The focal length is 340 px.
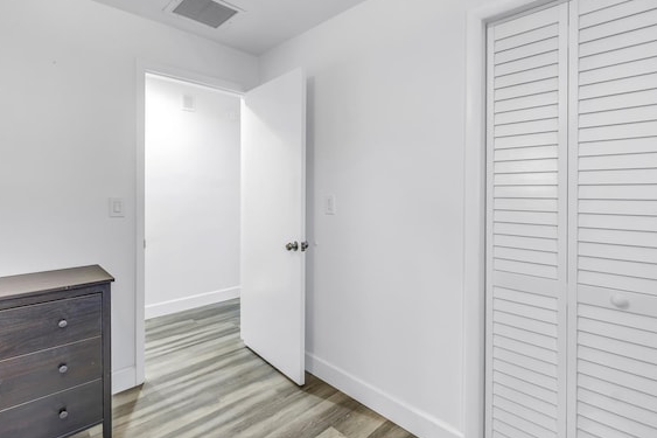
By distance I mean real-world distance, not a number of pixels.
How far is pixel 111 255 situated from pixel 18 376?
32.9 inches

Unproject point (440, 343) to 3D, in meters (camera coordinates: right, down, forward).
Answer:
(0.56, 0.63, 1.72)

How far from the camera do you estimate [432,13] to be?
68.2 inches

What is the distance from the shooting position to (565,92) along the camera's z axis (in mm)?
1355

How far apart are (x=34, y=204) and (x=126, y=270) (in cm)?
62

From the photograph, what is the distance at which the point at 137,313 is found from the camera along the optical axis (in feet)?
7.52

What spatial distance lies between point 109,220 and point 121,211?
9 cm

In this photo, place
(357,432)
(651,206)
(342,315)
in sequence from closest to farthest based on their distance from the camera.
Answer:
(651,206), (357,432), (342,315)

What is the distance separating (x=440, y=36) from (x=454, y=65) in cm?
18

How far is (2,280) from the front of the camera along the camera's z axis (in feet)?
5.69

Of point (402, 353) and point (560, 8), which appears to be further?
point (402, 353)

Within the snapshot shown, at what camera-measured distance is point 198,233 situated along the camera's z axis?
3.95 meters

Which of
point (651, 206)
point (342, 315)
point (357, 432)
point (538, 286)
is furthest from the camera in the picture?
point (342, 315)

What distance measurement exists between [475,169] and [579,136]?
39 centimetres

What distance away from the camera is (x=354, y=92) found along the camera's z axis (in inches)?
83.7

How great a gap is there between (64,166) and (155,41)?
1.03 m

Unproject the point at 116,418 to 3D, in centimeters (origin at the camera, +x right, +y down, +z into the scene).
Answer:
(-120, 113, 192)

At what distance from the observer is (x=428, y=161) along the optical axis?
1753 mm

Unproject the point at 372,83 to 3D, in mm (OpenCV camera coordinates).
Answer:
(260, -793, 2019)

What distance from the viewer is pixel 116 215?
2211 millimetres

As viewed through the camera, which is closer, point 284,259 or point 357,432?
point 357,432

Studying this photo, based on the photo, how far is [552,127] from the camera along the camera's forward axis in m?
1.40

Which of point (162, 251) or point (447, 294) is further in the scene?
point (162, 251)
